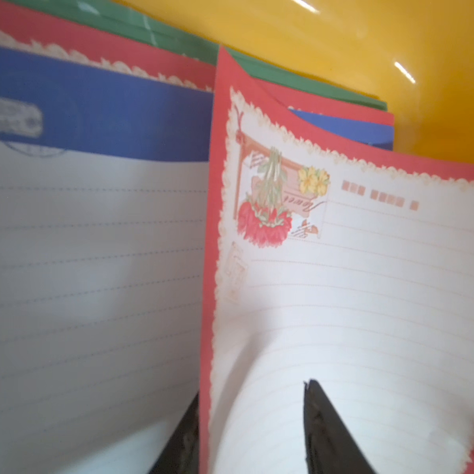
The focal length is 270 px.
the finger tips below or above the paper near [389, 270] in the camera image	below
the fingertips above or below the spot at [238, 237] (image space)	below
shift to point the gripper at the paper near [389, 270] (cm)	right by 6.1 and up by 2.0
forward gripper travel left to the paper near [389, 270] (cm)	4.5
